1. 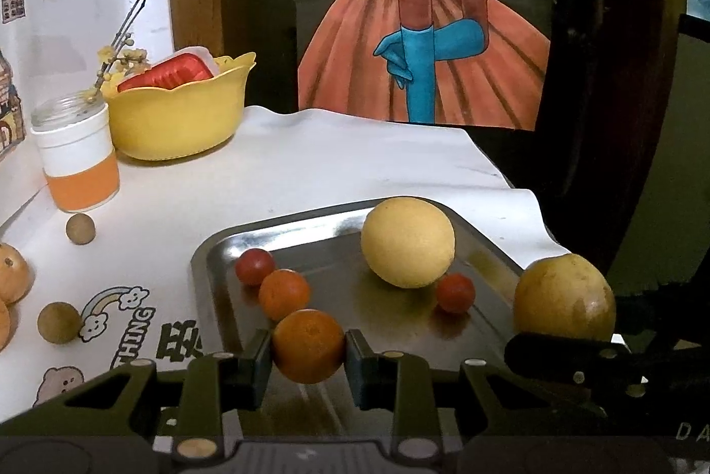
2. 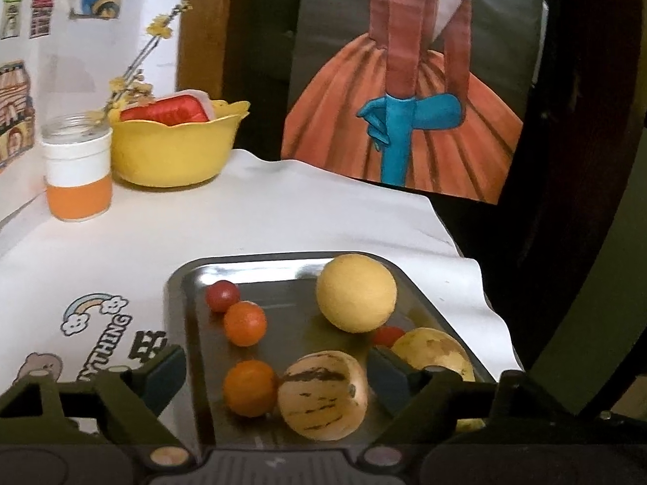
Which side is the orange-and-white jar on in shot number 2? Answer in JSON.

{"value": "left"}

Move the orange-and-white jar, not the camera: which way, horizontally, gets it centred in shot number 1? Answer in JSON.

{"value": "right"}

